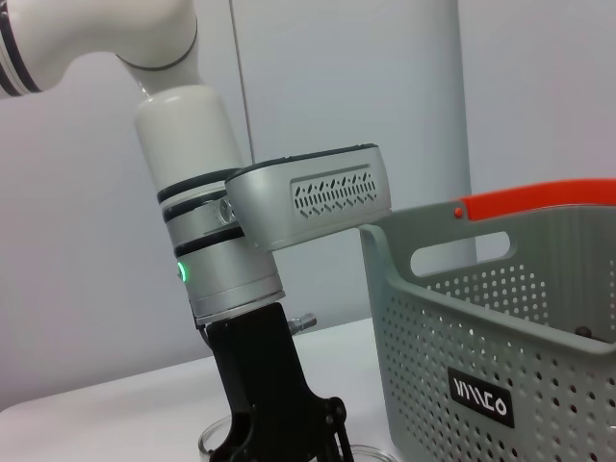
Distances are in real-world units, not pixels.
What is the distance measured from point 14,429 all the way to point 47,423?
33mm

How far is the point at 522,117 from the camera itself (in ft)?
2.529

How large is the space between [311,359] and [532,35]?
0.488 meters

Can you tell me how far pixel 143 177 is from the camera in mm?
788

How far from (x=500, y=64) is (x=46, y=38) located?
59.6 centimetres

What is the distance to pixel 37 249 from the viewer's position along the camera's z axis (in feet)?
2.489

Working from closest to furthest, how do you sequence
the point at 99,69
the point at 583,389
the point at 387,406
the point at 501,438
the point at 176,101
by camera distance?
the point at 583,389 < the point at 501,438 < the point at 176,101 < the point at 387,406 < the point at 99,69

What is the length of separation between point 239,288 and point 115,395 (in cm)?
40.8

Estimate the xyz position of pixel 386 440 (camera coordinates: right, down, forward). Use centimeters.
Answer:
(6.5, 18.6, 52.5)

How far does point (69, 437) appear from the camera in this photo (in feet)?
1.997

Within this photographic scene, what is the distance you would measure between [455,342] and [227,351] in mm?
143

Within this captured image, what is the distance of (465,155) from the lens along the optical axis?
3.071ft

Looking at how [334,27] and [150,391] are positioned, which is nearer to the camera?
[150,391]

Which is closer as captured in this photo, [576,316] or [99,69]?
[576,316]

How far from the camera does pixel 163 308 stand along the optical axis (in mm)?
817

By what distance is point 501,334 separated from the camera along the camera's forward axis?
0.317m

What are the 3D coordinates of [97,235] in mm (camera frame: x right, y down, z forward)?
(-287, 3, 779)

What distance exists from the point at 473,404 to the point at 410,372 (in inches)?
3.01

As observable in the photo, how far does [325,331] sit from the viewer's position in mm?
827

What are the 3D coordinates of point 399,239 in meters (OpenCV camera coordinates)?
(0.076, 0.006, 0.518)

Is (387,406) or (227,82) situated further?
(227,82)

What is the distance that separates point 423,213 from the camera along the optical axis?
52.8 centimetres

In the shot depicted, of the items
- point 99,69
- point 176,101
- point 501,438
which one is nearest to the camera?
point 501,438
